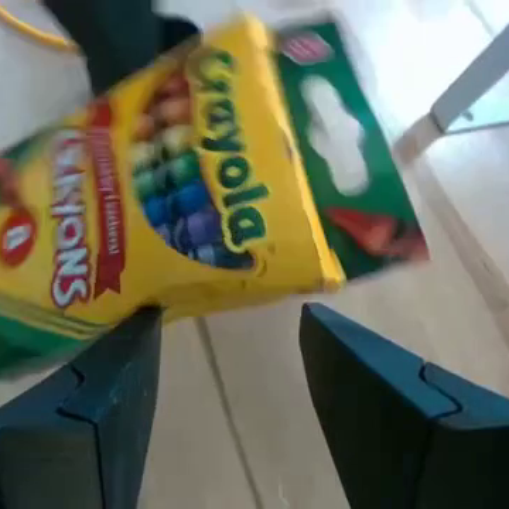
the yellow-and-green crayon box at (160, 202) horizontal side vs hand = left
remaining end effector advance to the white stand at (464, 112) (metres) = 0.124
depth at the yellow-and-green crayon box (metres) = 0.102
TCP lateral offset to the white stand (metres; use signs: + is right) = 0.113
